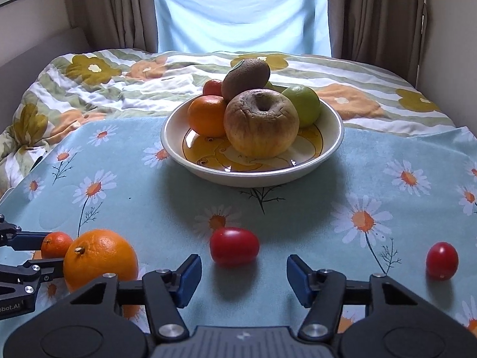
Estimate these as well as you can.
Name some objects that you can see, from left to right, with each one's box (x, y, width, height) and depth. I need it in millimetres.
1. orange fruit: [41, 232, 32, 27]; 165 mm
2. orange fruit: [63, 229, 75, 89]; 136 mm
3. white bowl: [161, 96, 183, 92]; 251 mm
4. orange fruit: [187, 95, 40, 42]; 247 mm
5. red cherry tomato: [203, 79, 19, 18]; 276 mm
6. red cherry tomato: [210, 227, 50, 40]; 165 mm
7. brown kiwi: [221, 58, 49, 44]; 232 mm
8. brown wrinkled apple: [224, 89, 75, 69]; 201 mm
9. green lime: [282, 85, 39, 42]; 254 mm
10. red cherry tomato: [426, 242, 33, 38]; 139 mm

